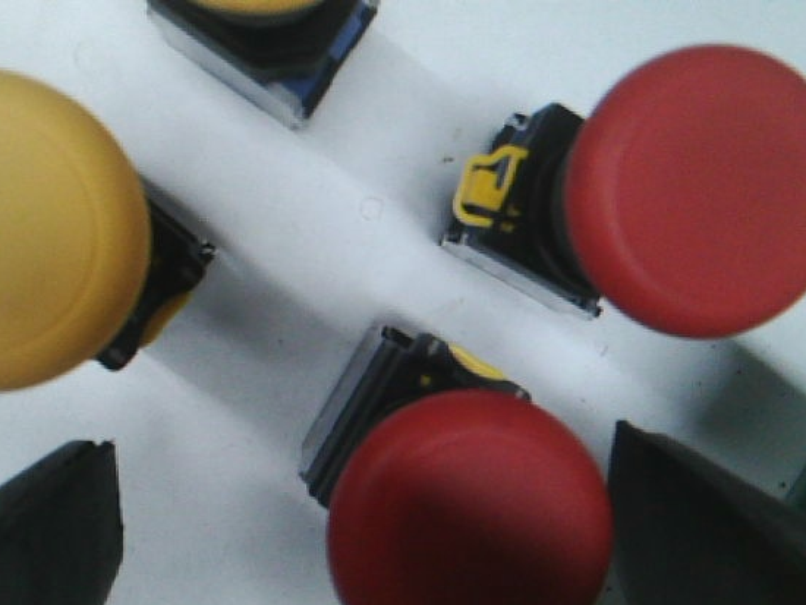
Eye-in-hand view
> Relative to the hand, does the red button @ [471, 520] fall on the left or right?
Right.
